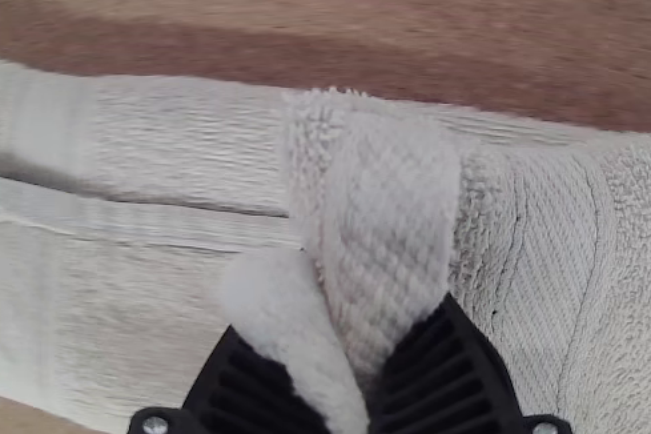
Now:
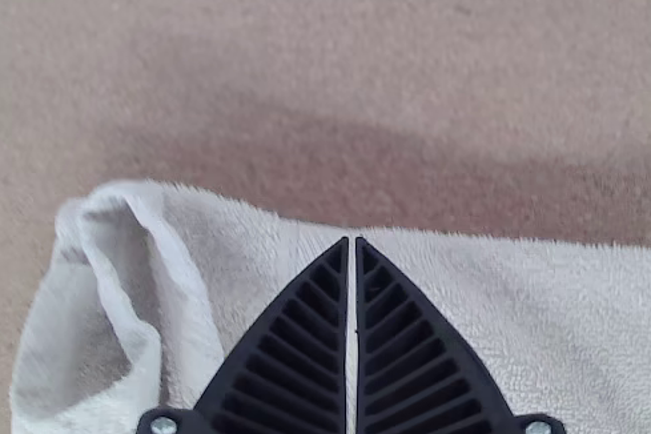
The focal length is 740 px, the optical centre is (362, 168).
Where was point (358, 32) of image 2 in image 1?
out of view
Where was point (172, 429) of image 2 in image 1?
on the gripper
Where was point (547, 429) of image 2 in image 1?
on the gripper
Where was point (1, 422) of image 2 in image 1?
out of view
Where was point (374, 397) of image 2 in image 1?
on the gripper
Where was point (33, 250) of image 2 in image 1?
out of view
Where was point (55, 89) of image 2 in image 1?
out of view
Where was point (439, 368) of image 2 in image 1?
on the gripper
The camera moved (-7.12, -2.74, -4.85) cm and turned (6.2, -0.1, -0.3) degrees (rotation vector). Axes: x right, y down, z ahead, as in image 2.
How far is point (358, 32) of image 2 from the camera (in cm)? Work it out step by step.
Match in image 1: out of view, so can't triangulate
Depth: about 25.5 cm
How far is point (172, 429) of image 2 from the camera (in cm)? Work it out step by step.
Match in image 1: it moves with the camera, so can't triangulate
Depth: about 9.7 cm
